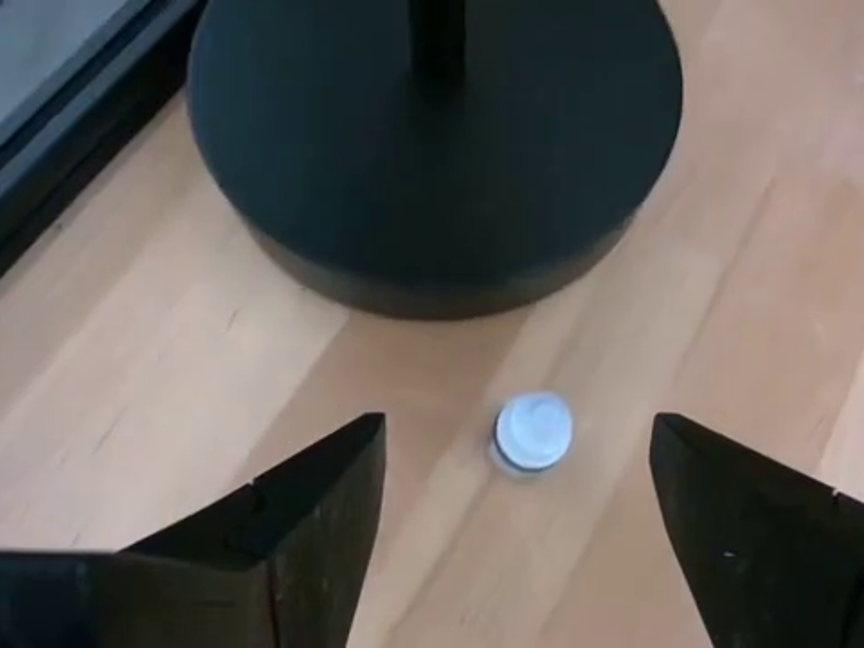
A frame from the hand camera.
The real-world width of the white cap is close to 1.8cm.
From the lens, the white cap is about 14.1cm away.
